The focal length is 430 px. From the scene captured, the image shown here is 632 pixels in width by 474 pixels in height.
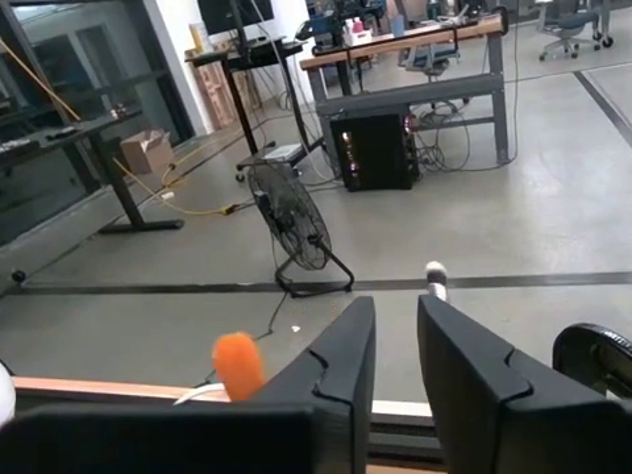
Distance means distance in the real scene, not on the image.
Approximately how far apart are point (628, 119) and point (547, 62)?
1701 mm

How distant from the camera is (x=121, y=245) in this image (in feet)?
9.606

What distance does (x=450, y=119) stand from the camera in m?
2.675

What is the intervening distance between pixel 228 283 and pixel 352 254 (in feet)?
2.046

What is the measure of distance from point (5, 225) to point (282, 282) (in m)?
2.415

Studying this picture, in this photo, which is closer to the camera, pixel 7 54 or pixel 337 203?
pixel 337 203

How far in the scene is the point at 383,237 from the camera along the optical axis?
217.9 cm

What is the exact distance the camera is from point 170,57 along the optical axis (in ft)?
14.781

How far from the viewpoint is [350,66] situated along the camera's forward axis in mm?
3073

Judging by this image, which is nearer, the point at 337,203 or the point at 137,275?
the point at 137,275

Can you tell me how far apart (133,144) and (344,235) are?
2270mm

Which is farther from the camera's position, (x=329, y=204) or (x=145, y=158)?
(x=145, y=158)

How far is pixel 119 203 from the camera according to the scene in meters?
3.604

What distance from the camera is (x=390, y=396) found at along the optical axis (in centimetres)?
131.2

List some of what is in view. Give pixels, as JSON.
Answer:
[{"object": "brush", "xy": [436, 274]}]

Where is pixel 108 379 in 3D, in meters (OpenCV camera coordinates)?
(-0.798, 0.555, 1.739)

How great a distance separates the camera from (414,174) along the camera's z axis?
8.670 ft

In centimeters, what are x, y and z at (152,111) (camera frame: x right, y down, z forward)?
(-165.1, -128.2, 452.0)
